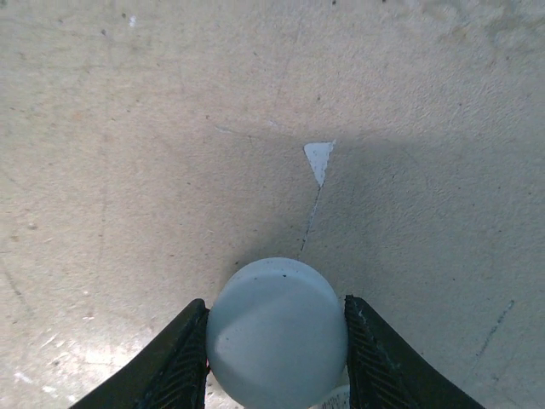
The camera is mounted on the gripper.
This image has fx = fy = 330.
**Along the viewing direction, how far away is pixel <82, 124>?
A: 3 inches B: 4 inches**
B

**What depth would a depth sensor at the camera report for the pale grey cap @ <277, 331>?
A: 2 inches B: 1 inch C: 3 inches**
C

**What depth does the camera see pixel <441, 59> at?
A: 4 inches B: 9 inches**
A

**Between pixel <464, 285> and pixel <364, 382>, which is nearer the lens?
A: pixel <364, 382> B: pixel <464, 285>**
A

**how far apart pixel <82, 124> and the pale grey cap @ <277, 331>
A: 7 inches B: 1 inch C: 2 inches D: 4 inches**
D

